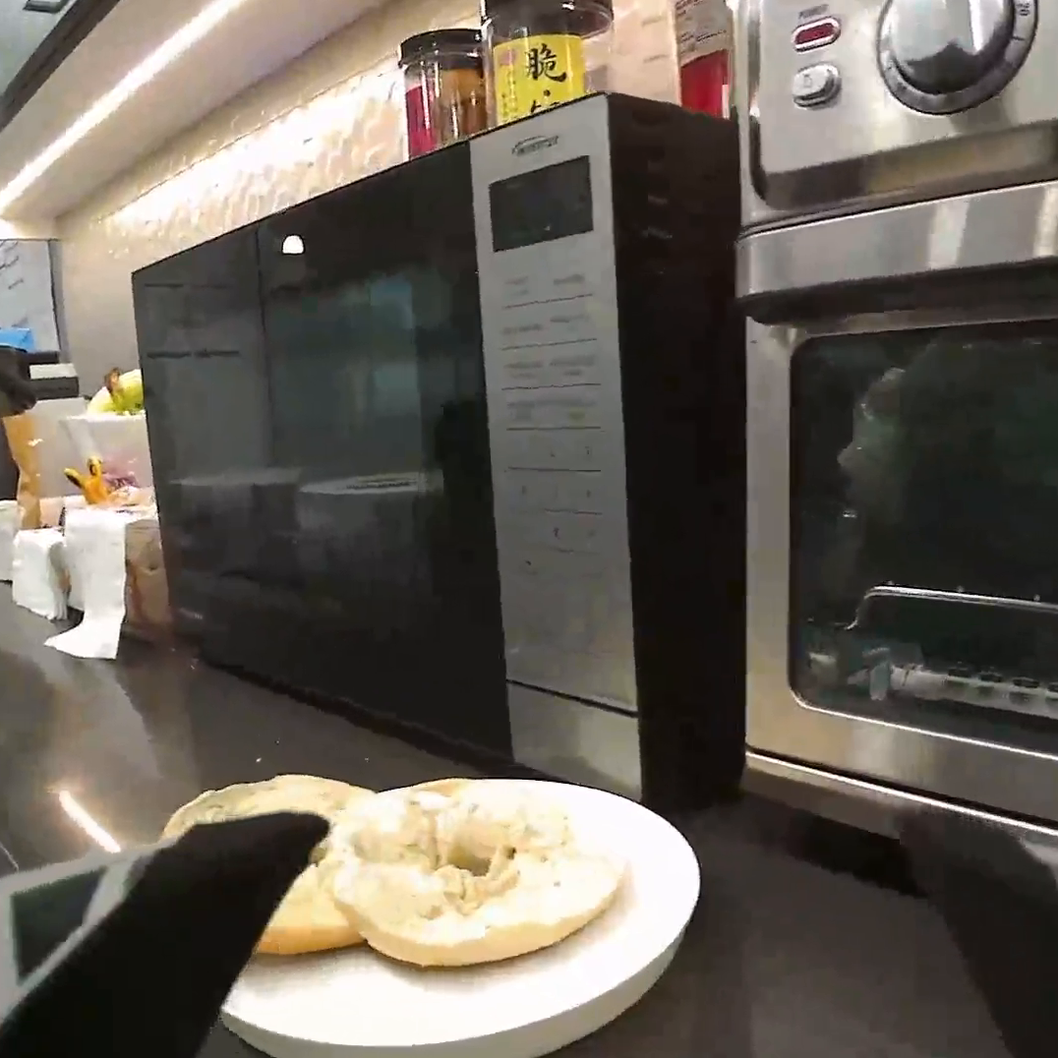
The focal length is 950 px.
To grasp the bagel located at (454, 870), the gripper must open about nine centimetres.
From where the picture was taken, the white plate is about twenty-nine centimetres away.
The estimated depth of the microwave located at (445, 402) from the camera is forty-six centimetres.
